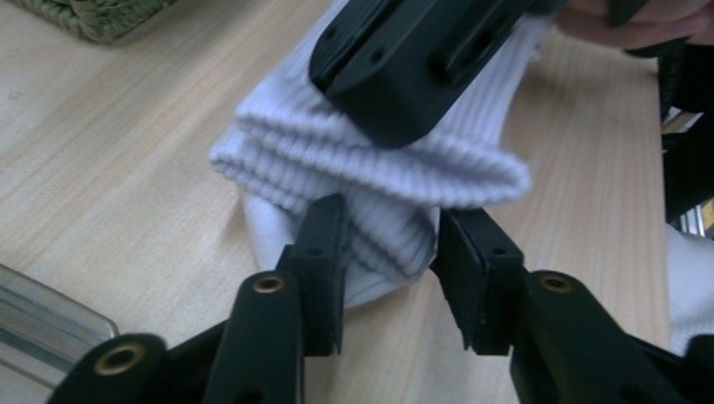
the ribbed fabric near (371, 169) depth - 8.5 centimeters
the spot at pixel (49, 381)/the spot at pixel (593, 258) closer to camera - the spot at pixel (49, 381)
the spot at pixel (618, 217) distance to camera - 15.4 centimeters
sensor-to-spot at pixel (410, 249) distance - 8.7 centimeters
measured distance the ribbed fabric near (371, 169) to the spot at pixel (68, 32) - 12.4 centimeters
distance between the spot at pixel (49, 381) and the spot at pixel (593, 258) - 17.3 centimeters
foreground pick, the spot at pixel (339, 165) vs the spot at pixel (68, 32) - the spot at pixel (339, 165)
